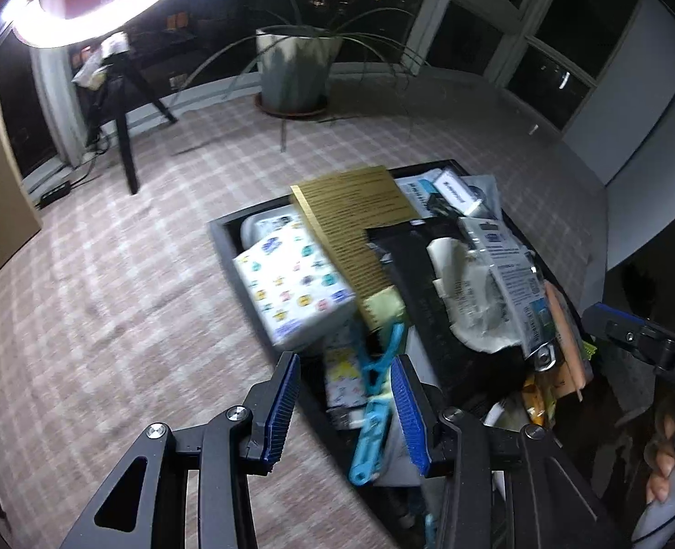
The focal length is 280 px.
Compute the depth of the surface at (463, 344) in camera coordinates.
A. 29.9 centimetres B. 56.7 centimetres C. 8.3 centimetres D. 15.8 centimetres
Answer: D
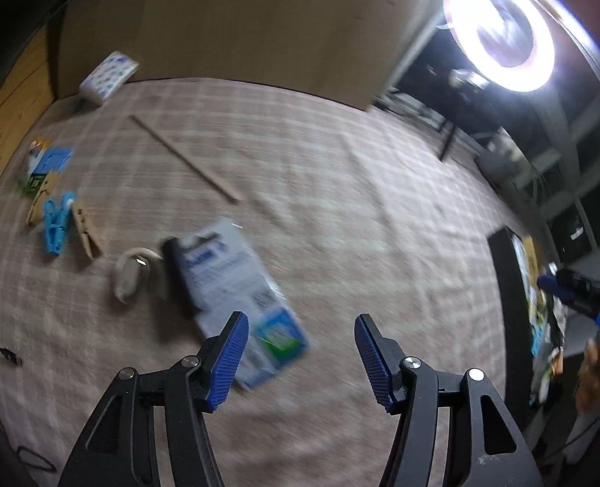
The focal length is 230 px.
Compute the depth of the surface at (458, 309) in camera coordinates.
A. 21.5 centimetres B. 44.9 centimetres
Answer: A
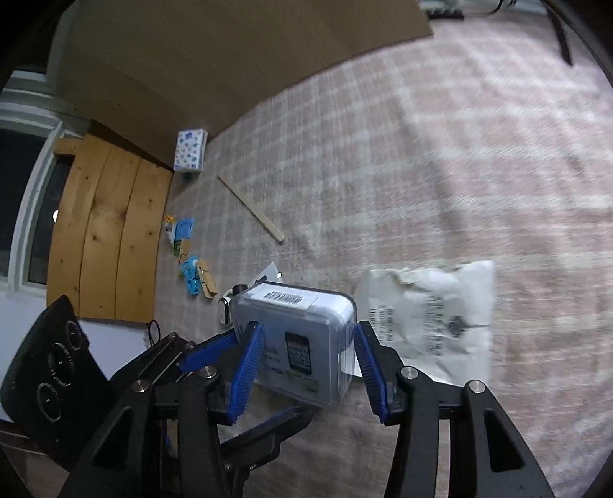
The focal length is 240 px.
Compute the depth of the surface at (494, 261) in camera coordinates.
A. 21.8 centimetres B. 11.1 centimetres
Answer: B
